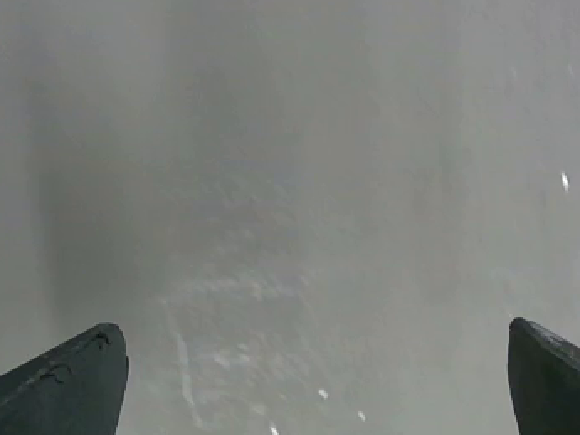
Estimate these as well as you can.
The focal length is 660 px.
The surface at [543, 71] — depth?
0.301 meters

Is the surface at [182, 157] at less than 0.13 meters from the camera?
No

